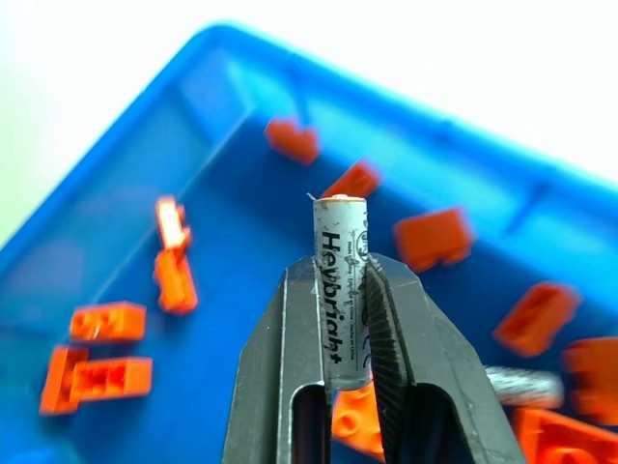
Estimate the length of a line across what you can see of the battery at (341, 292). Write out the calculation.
True size ≈ 4.7 cm
Edge pixels: (339, 194), (343, 389)
Size in the image = √((343 - 339)² + (389 - 194)²) = 195 px
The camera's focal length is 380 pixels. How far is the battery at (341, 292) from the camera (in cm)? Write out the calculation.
Depth = focal length × true size / size in the image = 380 × 4.7 / 195 = 9.2 cm
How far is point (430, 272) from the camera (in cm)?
18.3
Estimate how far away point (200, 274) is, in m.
0.213
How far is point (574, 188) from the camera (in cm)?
12.7
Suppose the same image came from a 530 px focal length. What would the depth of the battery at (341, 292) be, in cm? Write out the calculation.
Depth = focal length × true size / size in the image = 530 × 4.7 / 195 = 12.8 cm
